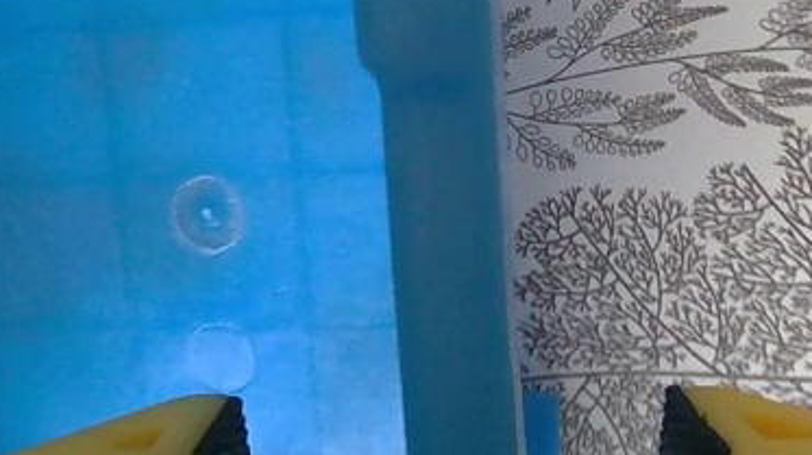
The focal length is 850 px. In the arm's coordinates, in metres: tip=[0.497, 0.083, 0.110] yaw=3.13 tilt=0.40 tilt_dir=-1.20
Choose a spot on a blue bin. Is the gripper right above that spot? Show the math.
Blue bin: pixel (120, 116)
Going straight down, the gripper lands at: (454, 429)
Error right in the image: about -0.085 m
Error up in the image: about 0.029 m
Image right, in the arm's axes = (cos(yaw), sin(yaw)) = (cos(3.13), sin(3.13)) = (-1.000, 0.012)
Image up, in the arm's axes = (-sin(yaw), cos(yaw)) = (-0.012, -1.000)
Move = error right * image right + error up * image up = -0.085 * (-1.000, 0.012) + 0.029 * (-0.012, -1.000) = (0.085, -0.030) m
Target = tip + move = (0.497, 0.083) + (0.085, -0.030) = (0.582, 0.053) m
Length of the move = sqrt(0.085^2 + (-0.030)^2) = 0.090 m
Lined up (within 0.02 m)? 0.090 >= 0.02, so no
